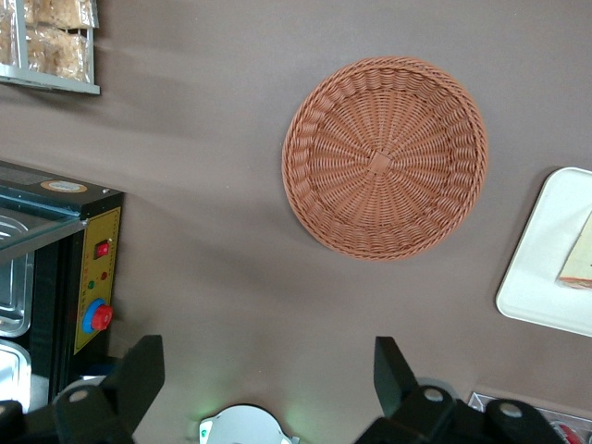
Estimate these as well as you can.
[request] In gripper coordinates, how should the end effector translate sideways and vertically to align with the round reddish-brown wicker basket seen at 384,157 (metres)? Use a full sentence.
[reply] It's 0.147 m to the right and 0.092 m up in the gripper's frame.
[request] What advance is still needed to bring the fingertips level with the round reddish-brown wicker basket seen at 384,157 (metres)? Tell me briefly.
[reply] The round reddish-brown wicker basket seen at 384,157: 0.410 m.
